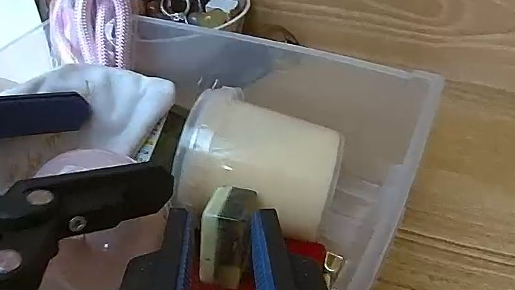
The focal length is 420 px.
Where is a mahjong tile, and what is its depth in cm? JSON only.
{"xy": [225, 243], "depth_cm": 14.9}
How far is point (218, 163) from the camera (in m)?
0.171
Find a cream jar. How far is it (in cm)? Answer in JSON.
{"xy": [266, 168], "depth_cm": 16.9}
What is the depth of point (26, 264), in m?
0.082
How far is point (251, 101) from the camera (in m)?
0.241
